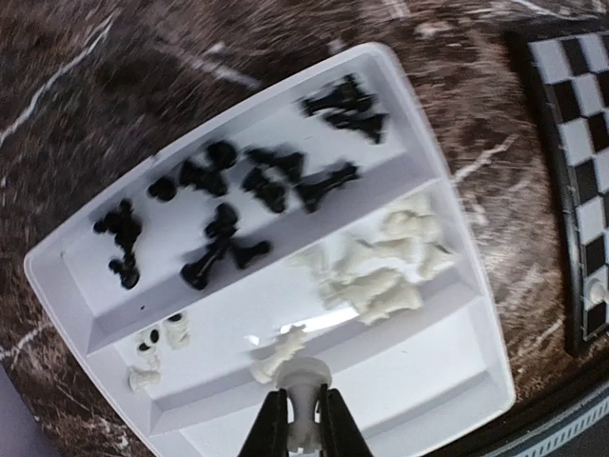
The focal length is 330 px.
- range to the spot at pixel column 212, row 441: 0.236 m
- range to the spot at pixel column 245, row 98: 0.196 m
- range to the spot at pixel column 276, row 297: 0.212 m
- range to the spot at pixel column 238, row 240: 0.205 m
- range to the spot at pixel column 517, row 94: 0.190 m
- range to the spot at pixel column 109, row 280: 0.213 m
